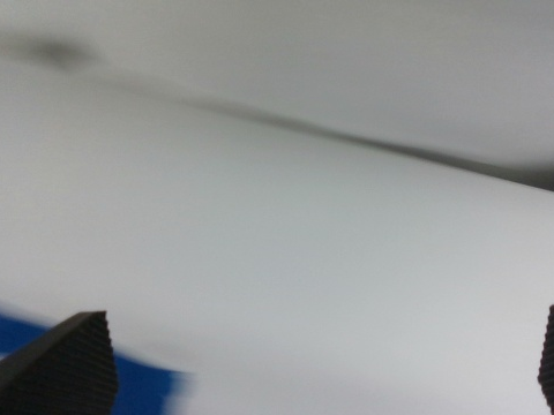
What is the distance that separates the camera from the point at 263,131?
38.0 cm

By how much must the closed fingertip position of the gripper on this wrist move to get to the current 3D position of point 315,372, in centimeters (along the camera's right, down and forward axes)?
(1.0, 6.9, 20.0)

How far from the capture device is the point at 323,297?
0.334 m

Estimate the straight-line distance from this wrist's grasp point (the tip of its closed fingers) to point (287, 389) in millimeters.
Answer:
214

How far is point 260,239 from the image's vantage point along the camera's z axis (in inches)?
14.18

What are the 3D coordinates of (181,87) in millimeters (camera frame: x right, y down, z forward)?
(-73, -93, 411)

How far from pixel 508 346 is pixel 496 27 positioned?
7.21 inches

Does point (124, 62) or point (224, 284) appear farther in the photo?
point (124, 62)

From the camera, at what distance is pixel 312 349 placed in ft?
1.060

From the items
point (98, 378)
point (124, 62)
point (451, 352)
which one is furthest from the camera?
point (124, 62)

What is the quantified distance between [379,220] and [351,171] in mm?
41

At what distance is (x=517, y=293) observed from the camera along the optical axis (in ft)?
1.030

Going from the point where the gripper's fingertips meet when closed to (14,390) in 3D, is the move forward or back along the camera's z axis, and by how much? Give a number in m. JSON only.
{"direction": "back", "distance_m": 0.035}

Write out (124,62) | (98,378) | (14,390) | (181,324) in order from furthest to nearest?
(124,62)
(181,324)
(98,378)
(14,390)

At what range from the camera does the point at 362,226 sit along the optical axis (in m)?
0.348

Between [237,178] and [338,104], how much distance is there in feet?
0.291

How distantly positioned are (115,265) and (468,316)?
0.769 feet

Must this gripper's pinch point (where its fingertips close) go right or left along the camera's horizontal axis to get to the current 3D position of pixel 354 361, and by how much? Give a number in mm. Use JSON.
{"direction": "right", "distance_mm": 34}

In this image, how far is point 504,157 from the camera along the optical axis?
351 mm

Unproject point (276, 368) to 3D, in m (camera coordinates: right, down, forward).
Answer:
(0.000, 0.099, 0.323)

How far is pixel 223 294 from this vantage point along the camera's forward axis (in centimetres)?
35.0

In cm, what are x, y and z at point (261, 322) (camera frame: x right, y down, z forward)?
(-1.0, 7.4, 33.7)

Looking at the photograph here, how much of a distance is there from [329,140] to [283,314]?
0.126 m

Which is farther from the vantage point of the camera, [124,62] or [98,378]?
[124,62]

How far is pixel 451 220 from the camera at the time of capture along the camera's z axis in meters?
0.335

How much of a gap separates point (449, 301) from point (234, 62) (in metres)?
0.211

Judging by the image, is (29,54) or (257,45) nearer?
(257,45)
